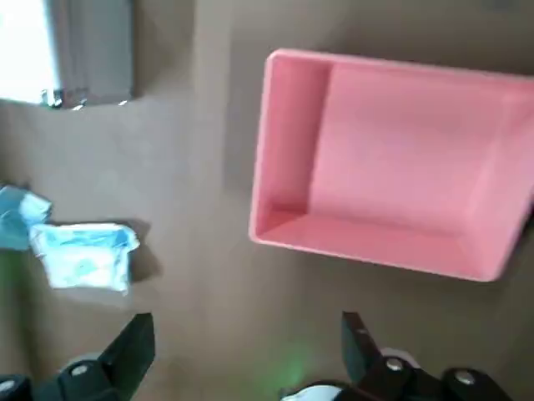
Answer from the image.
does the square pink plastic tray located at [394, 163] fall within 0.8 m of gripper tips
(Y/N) Y.
